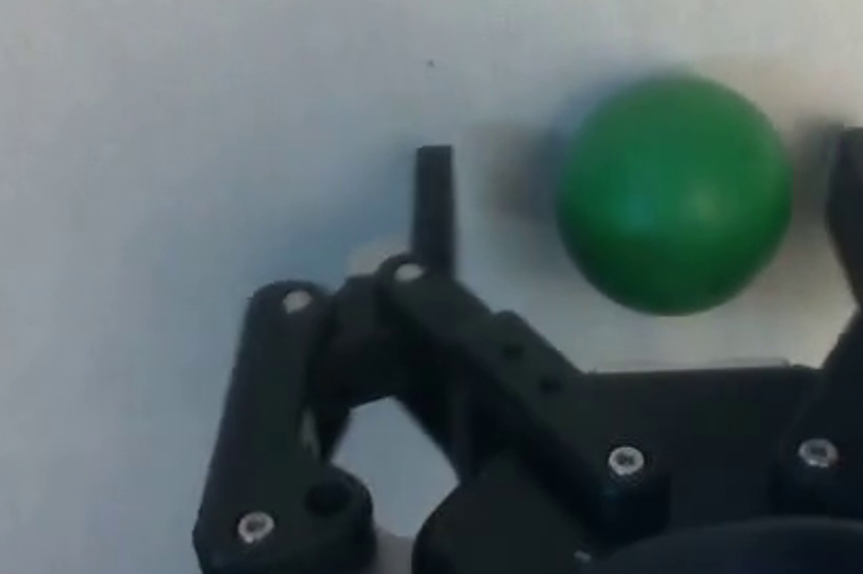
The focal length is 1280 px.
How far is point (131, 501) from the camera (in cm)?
33.6
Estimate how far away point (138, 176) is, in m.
0.271
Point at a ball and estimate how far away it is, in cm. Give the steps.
Position in the image: (672, 195)
Edge pixels: (605, 90), (739, 290)
Size in pixels = sqrt((739 - 605)**2 + (290 - 90)**2) = 241 px
Physical size ~ 4.5 cm
Distance from the camera = focal length * physical size / size in pixels = 1280 * 4.5 / 241 = 23.9 cm
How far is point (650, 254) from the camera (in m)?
0.227
